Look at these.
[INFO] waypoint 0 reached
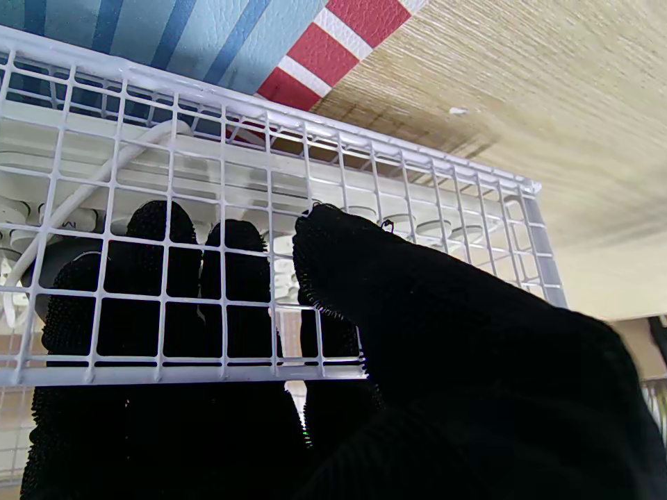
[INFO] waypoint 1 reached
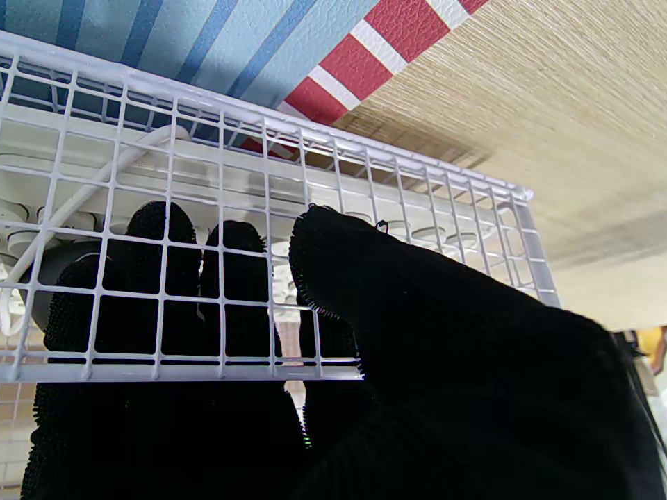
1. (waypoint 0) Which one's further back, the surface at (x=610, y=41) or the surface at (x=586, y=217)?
surface at (x=586, y=217)
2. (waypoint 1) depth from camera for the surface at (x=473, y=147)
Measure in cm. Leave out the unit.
18
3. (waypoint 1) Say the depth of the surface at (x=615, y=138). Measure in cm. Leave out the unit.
19
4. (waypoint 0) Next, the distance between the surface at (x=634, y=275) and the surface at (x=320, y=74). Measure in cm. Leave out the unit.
52
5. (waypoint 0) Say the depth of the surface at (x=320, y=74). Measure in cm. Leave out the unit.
13
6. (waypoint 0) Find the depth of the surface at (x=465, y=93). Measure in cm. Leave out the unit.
15
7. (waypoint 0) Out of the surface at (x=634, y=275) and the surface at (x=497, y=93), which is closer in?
surface at (x=497, y=93)
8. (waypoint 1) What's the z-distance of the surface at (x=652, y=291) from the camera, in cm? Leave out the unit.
53
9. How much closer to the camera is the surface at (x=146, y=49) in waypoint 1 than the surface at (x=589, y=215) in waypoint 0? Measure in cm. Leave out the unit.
19
